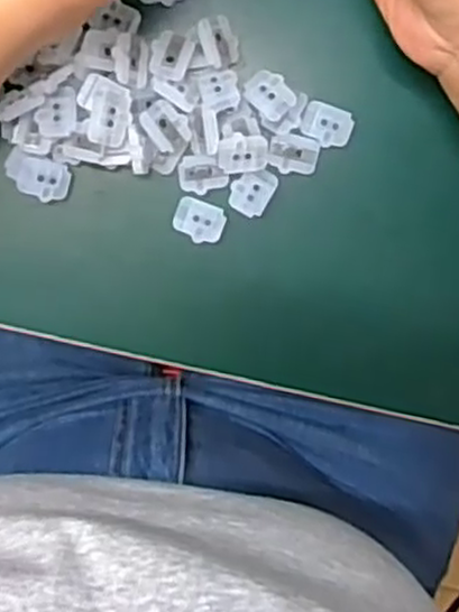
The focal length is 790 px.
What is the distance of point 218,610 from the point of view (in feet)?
0.85

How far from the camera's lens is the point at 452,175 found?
13.45 inches

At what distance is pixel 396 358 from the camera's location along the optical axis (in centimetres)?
37.1

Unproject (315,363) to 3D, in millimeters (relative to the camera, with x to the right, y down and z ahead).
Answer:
(39, 25, 367)

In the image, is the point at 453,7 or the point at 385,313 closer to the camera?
the point at 453,7

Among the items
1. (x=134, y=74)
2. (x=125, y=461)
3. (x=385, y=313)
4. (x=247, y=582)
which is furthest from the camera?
(x=125, y=461)

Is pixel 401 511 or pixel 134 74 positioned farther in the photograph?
pixel 401 511

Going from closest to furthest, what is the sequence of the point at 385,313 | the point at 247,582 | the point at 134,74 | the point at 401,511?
1. the point at 247,582
2. the point at 134,74
3. the point at 385,313
4. the point at 401,511

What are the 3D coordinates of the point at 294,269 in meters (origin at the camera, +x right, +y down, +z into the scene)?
(0.029, -0.017, 0.356)

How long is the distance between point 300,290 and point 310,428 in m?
0.17

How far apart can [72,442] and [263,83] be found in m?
0.24

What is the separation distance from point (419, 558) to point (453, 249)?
259 millimetres

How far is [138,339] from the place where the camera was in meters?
0.36

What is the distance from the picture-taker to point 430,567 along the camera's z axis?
54.6 centimetres

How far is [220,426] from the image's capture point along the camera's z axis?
0.48 meters

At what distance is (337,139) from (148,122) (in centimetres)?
8.2

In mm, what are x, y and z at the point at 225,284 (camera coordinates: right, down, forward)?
(-2, -10, 352)

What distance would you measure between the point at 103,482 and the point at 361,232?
0.505 feet

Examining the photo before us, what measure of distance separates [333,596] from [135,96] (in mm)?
207

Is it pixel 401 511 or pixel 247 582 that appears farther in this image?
pixel 401 511

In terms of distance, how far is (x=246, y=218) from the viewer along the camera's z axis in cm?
34.6

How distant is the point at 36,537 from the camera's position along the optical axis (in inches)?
11.14

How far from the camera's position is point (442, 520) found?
0.55 metres
